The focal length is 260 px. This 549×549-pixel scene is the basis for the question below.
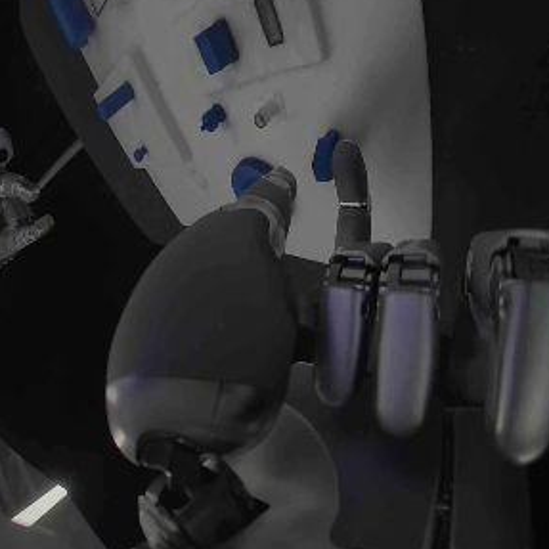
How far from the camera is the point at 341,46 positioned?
108mm

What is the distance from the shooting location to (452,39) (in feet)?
0.262

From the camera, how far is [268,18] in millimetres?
108

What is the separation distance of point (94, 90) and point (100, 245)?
1298 mm

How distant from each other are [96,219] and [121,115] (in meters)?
1.362

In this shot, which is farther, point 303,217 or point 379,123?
point 303,217

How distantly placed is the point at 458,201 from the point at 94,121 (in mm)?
532

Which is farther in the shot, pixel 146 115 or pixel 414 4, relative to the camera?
pixel 146 115

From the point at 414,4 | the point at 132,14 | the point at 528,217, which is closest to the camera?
the point at 414,4

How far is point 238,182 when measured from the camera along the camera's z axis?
220 millimetres

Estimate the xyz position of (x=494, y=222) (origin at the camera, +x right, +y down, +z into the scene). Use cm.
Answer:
(14.2, -2.1, 12.8)

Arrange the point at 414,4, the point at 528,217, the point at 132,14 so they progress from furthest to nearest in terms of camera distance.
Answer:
the point at 132,14 > the point at 528,217 > the point at 414,4

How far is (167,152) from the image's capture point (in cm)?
25.7

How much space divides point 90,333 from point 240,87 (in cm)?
161.9

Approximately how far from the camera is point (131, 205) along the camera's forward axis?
561 millimetres

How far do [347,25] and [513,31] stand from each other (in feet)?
0.270

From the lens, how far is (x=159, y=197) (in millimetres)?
416

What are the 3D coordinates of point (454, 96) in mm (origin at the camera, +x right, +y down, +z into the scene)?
(91, -70, 98)

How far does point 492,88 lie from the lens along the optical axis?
0.271 ft

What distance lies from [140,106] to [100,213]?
1.419m

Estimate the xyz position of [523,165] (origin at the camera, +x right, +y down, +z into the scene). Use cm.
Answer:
(13.7, -4.2, 9.5)

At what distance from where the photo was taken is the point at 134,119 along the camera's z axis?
251 mm
